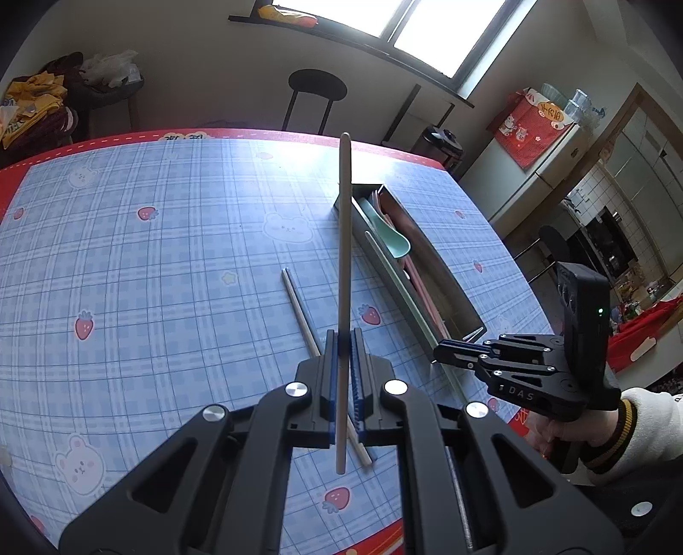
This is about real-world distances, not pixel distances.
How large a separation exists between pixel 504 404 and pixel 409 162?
591 mm

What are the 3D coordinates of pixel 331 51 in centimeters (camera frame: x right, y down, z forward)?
(-4.3, -100.5, 87.5)

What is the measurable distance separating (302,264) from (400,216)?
0.186 meters

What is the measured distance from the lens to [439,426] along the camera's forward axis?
0.062 metres

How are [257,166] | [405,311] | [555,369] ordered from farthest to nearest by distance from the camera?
[257,166], [405,311], [555,369]

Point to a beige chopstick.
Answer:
[344, 256]

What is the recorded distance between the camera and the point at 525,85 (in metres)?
1.268

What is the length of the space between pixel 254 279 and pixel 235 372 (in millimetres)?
105

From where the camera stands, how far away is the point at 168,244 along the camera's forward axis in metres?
0.252

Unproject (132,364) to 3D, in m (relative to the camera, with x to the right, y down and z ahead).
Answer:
(-0.189, 0.082, 0.172)

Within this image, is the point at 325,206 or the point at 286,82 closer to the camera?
the point at 325,206

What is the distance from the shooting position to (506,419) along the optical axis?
0.296 meters

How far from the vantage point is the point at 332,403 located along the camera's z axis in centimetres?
7.7

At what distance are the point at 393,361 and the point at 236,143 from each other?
1.406 feet

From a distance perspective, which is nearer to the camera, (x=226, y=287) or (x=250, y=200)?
(x=226, y=287)

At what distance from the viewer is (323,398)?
7.8 cm

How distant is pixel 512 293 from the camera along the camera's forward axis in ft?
1.607

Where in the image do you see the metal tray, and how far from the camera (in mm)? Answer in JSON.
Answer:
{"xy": [453, 290], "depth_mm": 353}

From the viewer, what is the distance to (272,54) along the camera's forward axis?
791 millimetres
